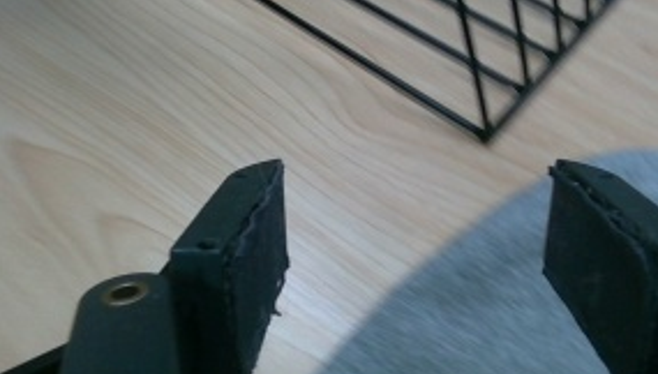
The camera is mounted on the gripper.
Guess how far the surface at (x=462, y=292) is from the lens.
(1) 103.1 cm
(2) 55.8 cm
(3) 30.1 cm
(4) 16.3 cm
4
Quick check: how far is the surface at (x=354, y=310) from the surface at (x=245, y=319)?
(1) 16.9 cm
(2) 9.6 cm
2
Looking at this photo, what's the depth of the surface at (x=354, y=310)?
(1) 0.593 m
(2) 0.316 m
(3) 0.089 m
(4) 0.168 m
4
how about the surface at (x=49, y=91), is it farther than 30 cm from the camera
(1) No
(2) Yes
1
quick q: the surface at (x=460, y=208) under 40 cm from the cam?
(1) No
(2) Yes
2
